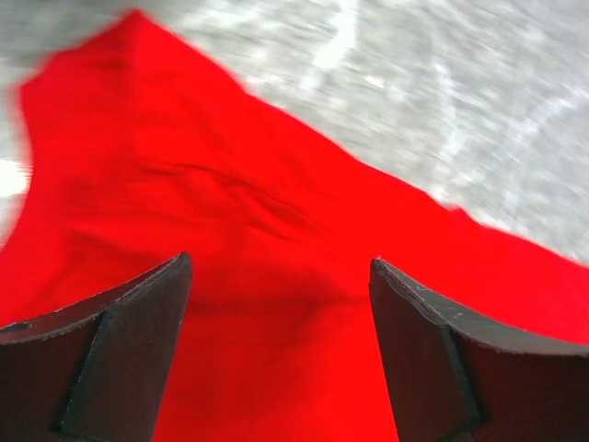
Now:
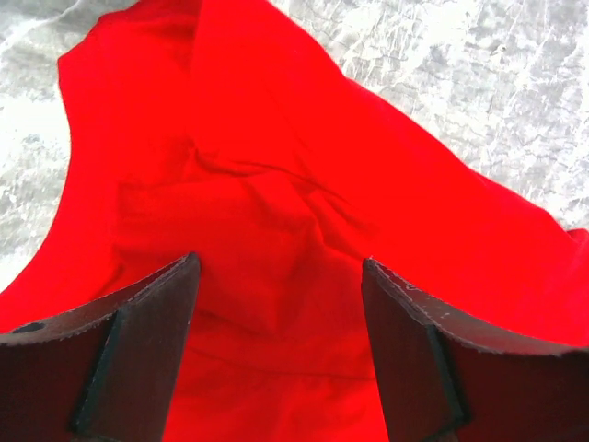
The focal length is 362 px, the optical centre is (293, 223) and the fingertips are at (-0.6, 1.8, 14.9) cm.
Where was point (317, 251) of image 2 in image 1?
[248, 235]
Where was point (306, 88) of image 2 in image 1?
[223, 106]
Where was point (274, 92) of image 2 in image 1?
[198, 109]
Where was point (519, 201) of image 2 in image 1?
[410, 189]
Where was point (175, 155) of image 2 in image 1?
[120, 159]
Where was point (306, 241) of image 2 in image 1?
[238, 228]
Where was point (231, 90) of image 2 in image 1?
[163, 108]
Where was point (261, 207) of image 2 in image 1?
[197, 201]
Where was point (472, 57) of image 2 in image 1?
[356, 80]
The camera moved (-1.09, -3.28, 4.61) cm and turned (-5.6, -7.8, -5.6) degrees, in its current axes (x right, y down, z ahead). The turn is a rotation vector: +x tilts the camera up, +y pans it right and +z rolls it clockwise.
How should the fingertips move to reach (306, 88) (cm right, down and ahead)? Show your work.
Same point in image 1: (223, 106)
Lens distortion: small
Corrected for the turn = (223, 106) rotated by (5.6, 7.8, 5.6) degrees = (285, 64)
Shift in y = 64 - 88 = -24 px
Pixels from centre = 64 - 223 = -159 px
Depth = (focal length * move down - pixels from centre * move ahead) / shift = (362 * (-3.28) - (-159) * 4.61) / (-24) = (-1187.36 - (-732.99)) / (-24) = -454.37 / (-24) = 18.9 cm
Right of the camera = (x - centre x) * depth / focal length = (306 - 293) * 18.9 / 362 = 0.7 cm
Down from the camera = (y - centre y) * depth / focal length = (88 - 223) * 18.9 / 362 = -7.0 cm
Offset = (right, down, depth) - fingertips = (0.7, -7.0, 18.9) - (-0.6, 1.8, 14.9) = (1.3, -8.8, 4.0) cm
Would the fingertips close on that exact spot? no
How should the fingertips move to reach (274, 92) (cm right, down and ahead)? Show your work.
Same point in image 1: (198, 109)
Lens distortion: small
Corrected for the turn = (198, 109) rotated by (5.6, 7.8, 5.6) degrees = (260, 66)
Shift in y = 66 - 92 = -26 px
Pixels from centre = 66 - 223 = -157 px
Depth = (focal length * move down - pixels from centre * move ahead) / shift = (362 * (-3.28) - (-157) * 4.61) / (-26) = (-1187.36 - (-723.77)) / (-26) = -463.59 / (-26) = 17.8 cm
Right of the camera = (x - centre x) * depth / focal length = (274 - 293) * 17.8 / 362 = -0.9 cm
Down from the camera = (y - centre y) * depth / focal length = (92 - 223) * 17.8 / 362 = -6.4 cm
Offset = (right, down, depth) - fingertips = (-0.9, -6.4, 17.8) - (-0.6, 1.8, 14.9) = (-0.3, -8.2, 2.9) cm
Would the fingertips close on that exact spot? no
